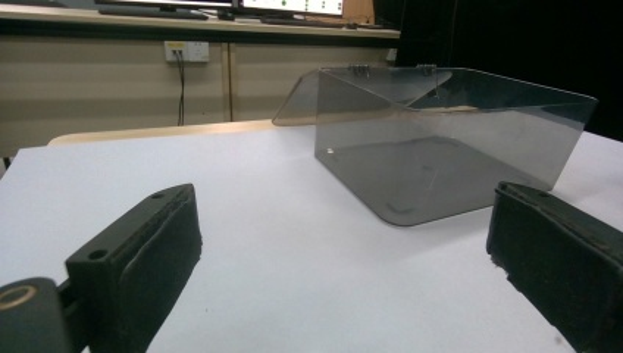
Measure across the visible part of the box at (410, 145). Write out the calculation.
Physical span ≈ 26.1 cm
Endpoints: (315, 147), (577, 142)
Apparent span = √((577 - 315)² + (147 - 142)²) = 262 px
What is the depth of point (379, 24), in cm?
211.0
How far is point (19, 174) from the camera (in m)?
0.294
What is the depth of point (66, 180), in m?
0.292
